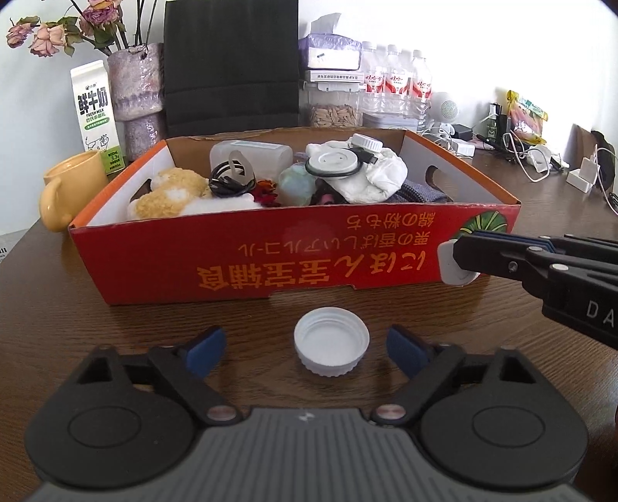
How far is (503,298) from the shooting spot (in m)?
0.194

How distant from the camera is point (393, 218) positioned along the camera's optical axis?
166 mm

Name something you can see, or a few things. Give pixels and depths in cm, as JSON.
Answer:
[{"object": "white bottle cap", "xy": [331, 352], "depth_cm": 14.9}, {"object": "brown table", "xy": [116, 328], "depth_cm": 16.8}, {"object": "yellow mug", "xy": [66, 193], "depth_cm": 26.1}, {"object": "milk carton", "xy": [97, 116], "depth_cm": 37.3}, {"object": "plush toy", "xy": [170, 193], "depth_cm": 20.4}, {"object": "red cardboard box", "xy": [270, 263], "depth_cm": 17.5}]

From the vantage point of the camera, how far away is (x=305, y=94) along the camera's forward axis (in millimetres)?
489

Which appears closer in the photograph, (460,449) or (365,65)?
(460,449)

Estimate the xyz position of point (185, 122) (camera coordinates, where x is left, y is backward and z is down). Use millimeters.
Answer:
(231, -470, -255)

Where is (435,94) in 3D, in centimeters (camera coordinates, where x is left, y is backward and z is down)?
(-31.1, -56.6, -39.4)

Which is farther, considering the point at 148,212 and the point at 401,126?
the point at 401,126

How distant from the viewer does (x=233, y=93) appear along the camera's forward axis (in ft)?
1.487

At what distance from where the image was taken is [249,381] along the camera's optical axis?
14.6cm

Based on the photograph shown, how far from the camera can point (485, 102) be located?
609mm

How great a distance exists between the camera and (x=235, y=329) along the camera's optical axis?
174 millimetres

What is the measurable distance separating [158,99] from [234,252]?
1.540ft

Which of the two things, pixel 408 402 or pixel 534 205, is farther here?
pixel 534 205

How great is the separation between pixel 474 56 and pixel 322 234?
76.5 centimetres

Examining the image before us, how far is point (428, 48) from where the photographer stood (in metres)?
0.517

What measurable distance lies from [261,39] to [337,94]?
0.580 feet

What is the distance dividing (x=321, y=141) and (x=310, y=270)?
0.229 metres
